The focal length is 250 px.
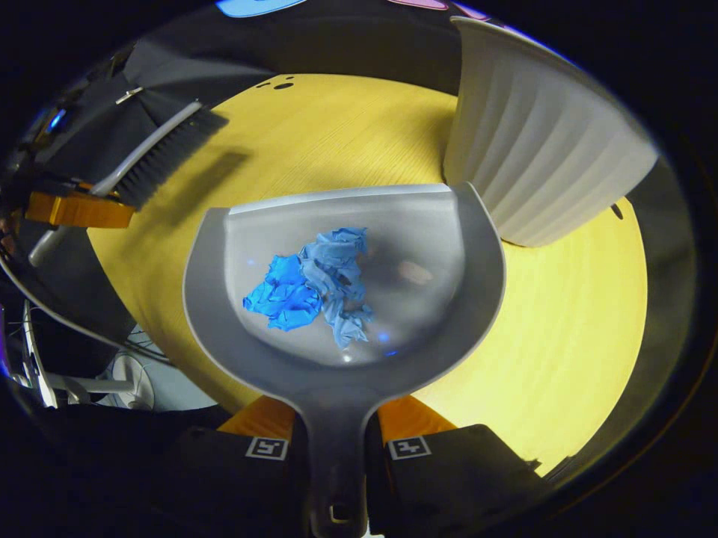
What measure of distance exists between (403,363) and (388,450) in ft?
0.257

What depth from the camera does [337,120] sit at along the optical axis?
0.338 metres

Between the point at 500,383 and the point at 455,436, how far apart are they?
18.9 centimetres

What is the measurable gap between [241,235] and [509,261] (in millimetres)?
281

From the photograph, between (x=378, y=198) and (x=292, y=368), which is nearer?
(x=292, y=368)

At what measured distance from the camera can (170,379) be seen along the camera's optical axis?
812 mm

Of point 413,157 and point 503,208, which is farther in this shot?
point 413,157

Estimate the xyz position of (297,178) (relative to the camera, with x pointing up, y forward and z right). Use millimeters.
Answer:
(136, 290, -79)

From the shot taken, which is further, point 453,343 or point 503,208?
point 503,208

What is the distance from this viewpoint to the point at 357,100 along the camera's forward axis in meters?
0.363

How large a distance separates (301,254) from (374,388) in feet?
0.372

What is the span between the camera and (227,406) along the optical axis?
187 mm

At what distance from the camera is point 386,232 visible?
17.1cm

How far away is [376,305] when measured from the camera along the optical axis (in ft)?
0.526

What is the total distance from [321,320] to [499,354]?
0.633 ft

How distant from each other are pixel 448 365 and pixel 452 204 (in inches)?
5.08

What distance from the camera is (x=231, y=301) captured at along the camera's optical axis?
16.1cm

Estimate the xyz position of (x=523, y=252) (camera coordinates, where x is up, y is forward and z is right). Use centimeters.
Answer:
(2.4, 24.5, 20.5)

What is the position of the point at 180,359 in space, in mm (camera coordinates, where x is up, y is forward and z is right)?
(-120, 202, -203)

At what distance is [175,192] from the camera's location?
28.9 centimetres

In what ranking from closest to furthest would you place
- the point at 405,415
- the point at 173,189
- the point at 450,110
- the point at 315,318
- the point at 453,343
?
the point at 405,415 → the point at 453,343 → the point at 315,318 → the point at 173,189 → the point at 450,110

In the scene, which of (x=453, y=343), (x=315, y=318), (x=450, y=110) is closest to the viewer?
(x=453, y=343)

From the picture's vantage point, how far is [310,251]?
167 millimetres
